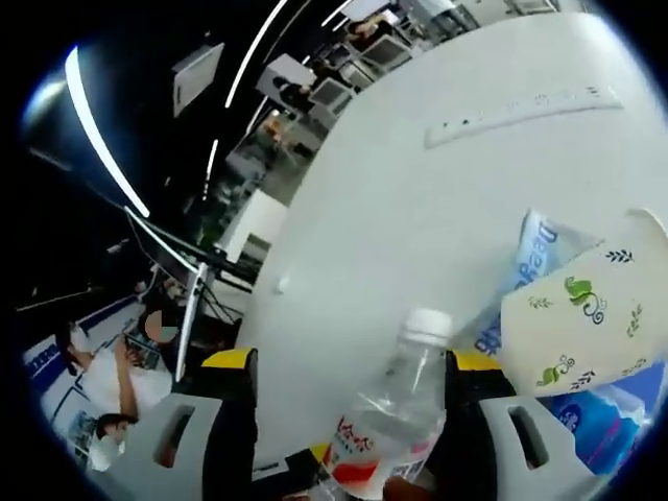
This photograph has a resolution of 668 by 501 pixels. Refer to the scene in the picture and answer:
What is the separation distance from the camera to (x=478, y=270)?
0.146 metres

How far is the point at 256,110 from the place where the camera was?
3.830 meters

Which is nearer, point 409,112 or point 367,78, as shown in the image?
point 409,112

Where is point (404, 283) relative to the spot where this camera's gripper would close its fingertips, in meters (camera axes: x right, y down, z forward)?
(0.042, -0.029, 0.070)

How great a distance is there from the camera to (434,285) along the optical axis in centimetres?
17.2

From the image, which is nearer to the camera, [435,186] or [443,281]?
[443,281]

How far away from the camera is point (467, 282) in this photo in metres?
0.150

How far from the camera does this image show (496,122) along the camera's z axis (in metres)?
0.179

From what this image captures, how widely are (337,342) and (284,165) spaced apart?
16.753ft

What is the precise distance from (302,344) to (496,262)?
24.6 centimetres

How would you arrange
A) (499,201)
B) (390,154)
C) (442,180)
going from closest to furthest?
1. (499,201)
2. (442,180)
3. (390,154)

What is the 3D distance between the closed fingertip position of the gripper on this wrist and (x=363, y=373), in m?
0.076

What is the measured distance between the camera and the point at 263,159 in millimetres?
4420

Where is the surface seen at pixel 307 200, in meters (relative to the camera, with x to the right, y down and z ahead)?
(-0.096, -0.131, 0.520)

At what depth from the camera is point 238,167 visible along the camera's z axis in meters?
4.262

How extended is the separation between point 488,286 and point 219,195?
17.016ft

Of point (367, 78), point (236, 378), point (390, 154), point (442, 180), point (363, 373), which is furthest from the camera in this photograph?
point (367, 78)

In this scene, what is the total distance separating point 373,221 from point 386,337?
0.486ft

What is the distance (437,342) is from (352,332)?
0.420 feet

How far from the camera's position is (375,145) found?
379 millimetres

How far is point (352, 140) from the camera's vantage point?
493mm

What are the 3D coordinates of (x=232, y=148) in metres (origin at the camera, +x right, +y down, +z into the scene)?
(-2.555, -2.367, 4.032)

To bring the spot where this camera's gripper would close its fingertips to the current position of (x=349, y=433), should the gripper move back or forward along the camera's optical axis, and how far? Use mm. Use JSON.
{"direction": "back", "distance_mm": 40}

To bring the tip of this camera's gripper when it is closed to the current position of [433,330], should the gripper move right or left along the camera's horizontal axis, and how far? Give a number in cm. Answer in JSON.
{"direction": "right", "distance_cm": 3.3}

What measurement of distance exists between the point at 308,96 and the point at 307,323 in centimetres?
323.8

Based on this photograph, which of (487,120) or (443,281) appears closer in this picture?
(443,281)

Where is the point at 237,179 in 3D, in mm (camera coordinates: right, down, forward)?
(-2463, -1708, 4331)
